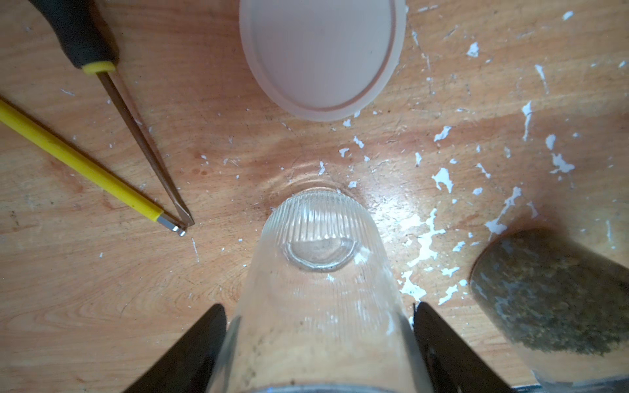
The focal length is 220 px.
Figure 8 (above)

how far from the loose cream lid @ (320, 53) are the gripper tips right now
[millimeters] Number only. 117
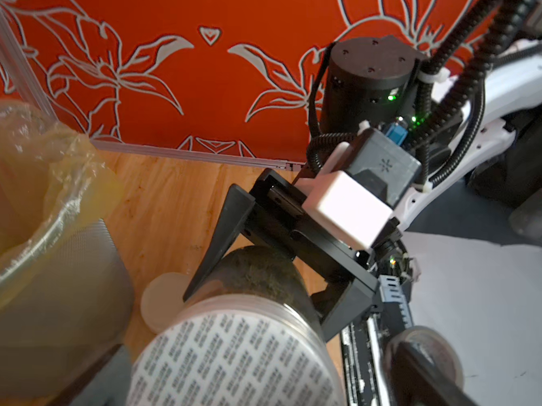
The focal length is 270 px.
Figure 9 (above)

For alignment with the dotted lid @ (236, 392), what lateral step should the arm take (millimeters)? 8 to the left
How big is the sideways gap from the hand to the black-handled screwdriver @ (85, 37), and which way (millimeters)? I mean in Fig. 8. 115 to the left
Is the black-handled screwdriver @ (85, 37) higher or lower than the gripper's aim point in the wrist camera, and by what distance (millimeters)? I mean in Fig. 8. 102 up
